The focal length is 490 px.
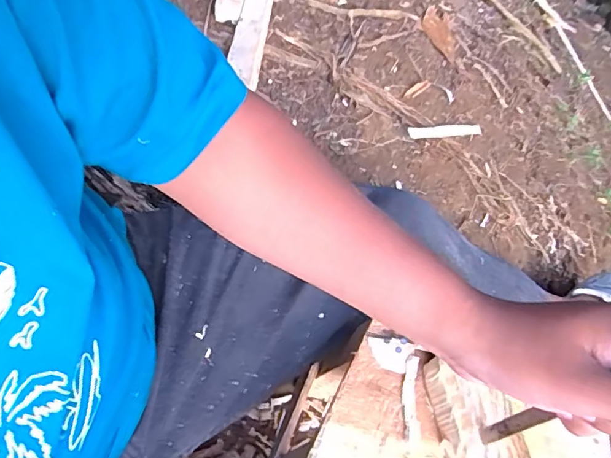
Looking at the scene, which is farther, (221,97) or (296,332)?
(296,332)

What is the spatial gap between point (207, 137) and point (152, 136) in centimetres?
3.3

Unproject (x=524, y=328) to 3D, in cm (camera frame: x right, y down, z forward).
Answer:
(12.3, 5.6, 27.4)

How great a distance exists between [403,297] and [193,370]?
0.678ft

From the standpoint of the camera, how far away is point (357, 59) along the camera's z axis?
3.036ft

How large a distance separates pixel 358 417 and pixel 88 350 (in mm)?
234

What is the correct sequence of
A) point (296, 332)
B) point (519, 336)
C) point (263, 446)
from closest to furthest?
point (519, 336) → point (296, 332) → point (263, 446)

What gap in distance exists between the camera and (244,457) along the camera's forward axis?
568mm

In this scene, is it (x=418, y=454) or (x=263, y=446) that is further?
(x=263, y=446)

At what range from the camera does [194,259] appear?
458 mm

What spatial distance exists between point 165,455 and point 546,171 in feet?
3.207

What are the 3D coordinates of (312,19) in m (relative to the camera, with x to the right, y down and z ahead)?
(0.015, -0.411, 0.960)

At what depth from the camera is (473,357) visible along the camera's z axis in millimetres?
281

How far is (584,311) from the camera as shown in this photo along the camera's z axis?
0.903 feet

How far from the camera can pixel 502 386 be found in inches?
10.93

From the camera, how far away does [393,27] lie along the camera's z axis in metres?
0.998

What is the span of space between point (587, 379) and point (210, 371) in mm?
288

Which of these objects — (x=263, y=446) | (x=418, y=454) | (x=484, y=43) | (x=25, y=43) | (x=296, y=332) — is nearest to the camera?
(x=25, y=43)

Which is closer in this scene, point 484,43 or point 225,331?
point 225,331

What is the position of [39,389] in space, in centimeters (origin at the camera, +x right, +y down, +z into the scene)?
(-12.8, 7.8, 23.7)

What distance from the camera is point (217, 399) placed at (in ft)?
1.388

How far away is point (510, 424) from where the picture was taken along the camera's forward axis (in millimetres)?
356

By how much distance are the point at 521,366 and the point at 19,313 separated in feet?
0.848
